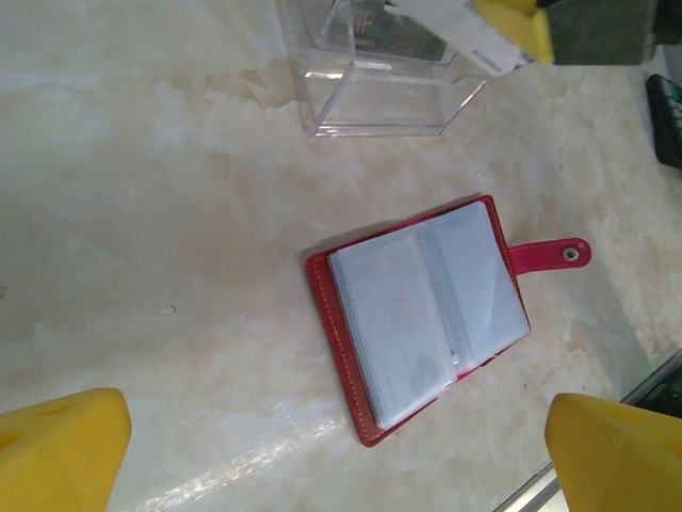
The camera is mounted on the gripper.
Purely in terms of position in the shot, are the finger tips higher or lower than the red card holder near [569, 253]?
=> lower
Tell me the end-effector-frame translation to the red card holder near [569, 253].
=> right 15.7 centimeters, down 4.8 centimeters, forward 18.7 centimeters
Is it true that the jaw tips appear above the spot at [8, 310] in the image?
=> no
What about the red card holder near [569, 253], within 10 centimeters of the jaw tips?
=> no
